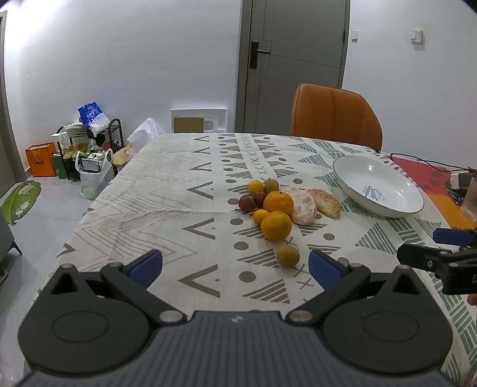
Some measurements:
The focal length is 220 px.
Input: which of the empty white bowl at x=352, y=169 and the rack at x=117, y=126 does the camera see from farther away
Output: rack
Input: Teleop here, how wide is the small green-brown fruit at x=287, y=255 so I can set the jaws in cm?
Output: 2.8
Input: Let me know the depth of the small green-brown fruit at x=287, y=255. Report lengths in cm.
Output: 23.8
